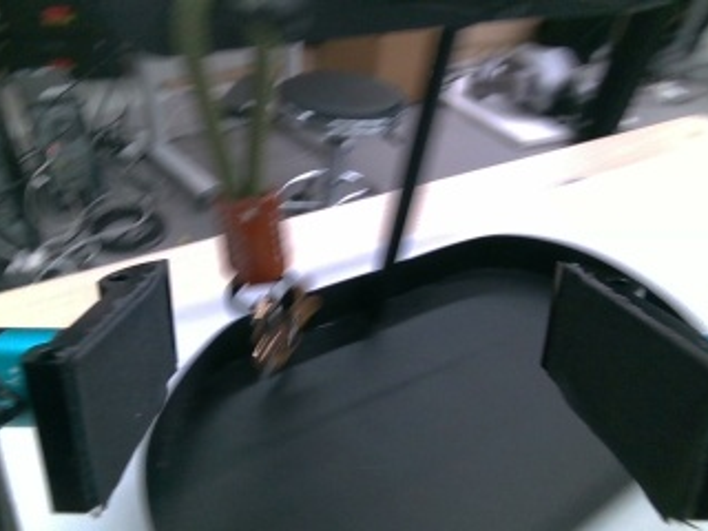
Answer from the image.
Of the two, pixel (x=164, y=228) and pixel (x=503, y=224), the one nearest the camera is pixel (x=503, y=224).
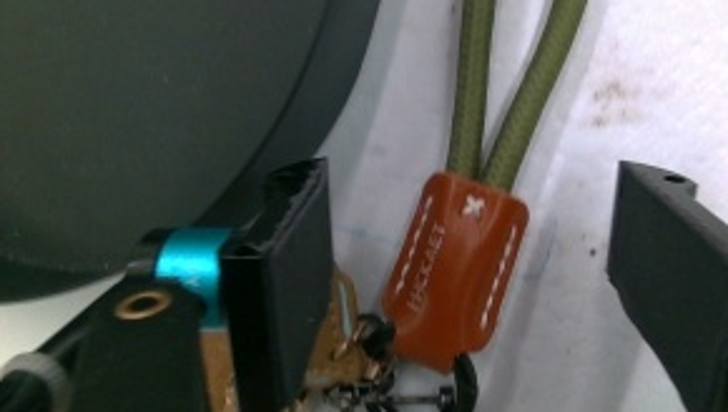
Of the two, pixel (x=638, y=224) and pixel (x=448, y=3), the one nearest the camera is pixel (x=638, y=224).
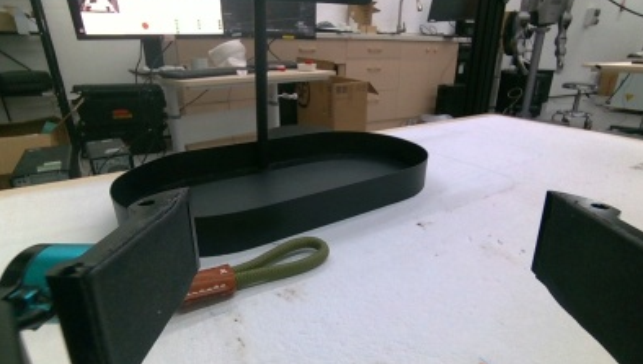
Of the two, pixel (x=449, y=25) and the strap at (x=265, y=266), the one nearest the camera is the strap at (x=265, y=266).
